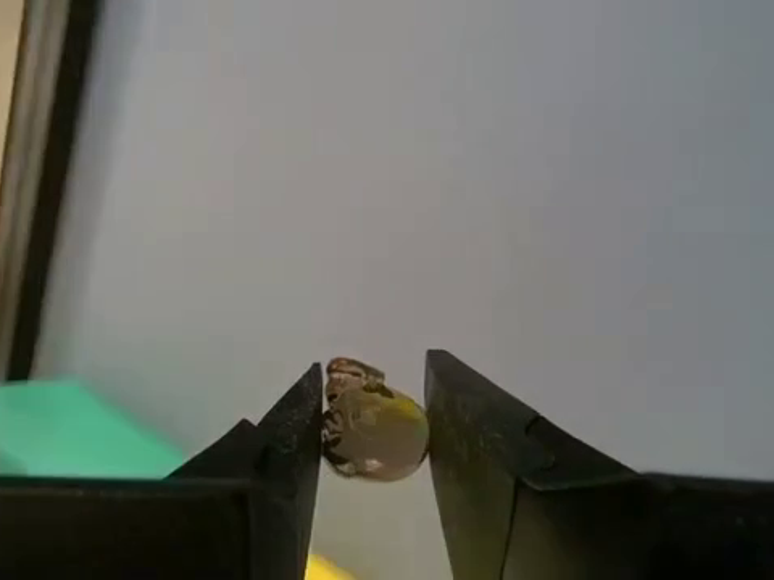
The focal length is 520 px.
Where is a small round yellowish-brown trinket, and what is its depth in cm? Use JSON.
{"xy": [371, 427], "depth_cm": 9.4}
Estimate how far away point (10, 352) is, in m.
0.28
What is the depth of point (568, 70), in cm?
16.7
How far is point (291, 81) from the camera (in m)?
0.21
